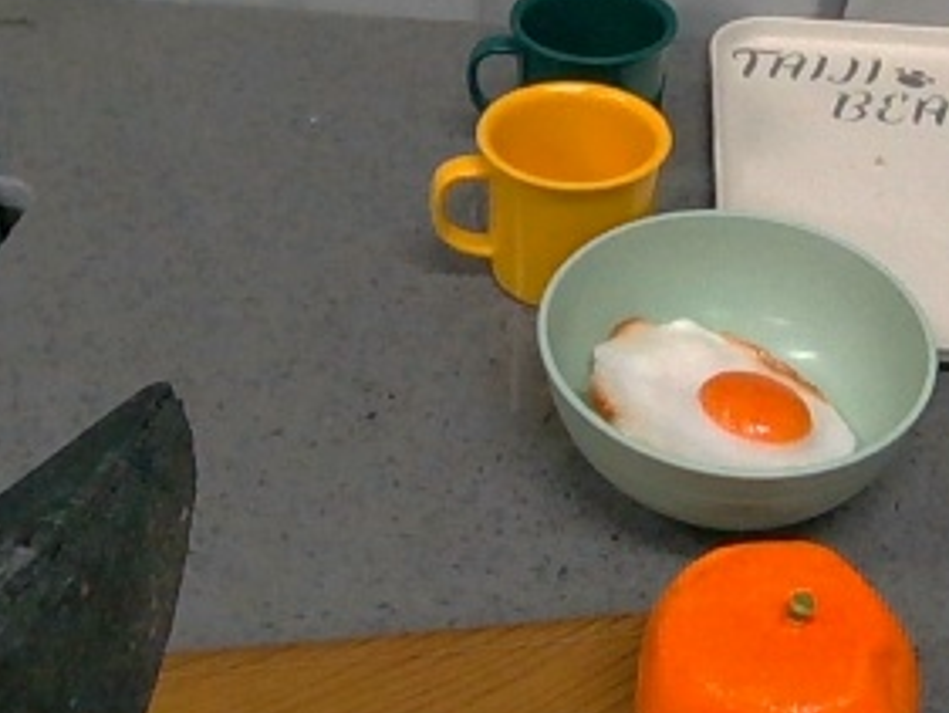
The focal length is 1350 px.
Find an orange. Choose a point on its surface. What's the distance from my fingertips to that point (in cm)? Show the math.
Where the fingertips would meet: at (755, 433), depth ≈ 10.2 cm
Orange: at (775, 667), depth ≈ 32.8 cm
Ahead = object depth − fingertip depth = 32.8 − 10.2 = 22.6 cm
Right of the fingertips ≈ 2.8 cm
Down from the fingertips ≈ 9.8 cm
Distance = √(ahead² + right² + down²) = √(22.6² + 2.8² + 9.8²) = 24.8 cm
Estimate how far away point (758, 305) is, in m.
0.508
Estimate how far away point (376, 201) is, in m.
0.604
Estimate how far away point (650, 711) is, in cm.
33.9
